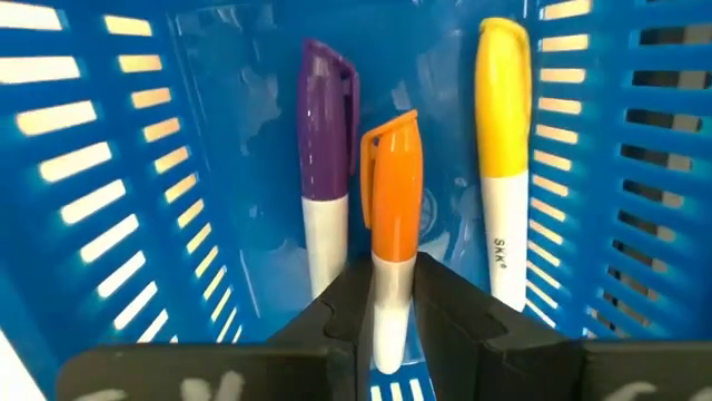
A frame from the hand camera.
To find the yellow-capped marker @ 502,145 in the image after spotting the orange-capped marker @ 392,212, should I look right or left?
right
Which side edge of the image does the purple-capped marker @ 324,167 fail to be nearer to than the yellow-capped marker @ 502,145, right or left?
right
Viewing this photo on a small screen that starts at the top and scrolls down, which of the yellow-capped marker @ 502,145 or the orange-capped marker @ 392,212 comes into view first?
the yellow-capped marker
After turning the picture upside down, would the yellow-capped marker @ 502,145 end up nearer the bottom edge than the orange-capped marker @ 392,212?
yes
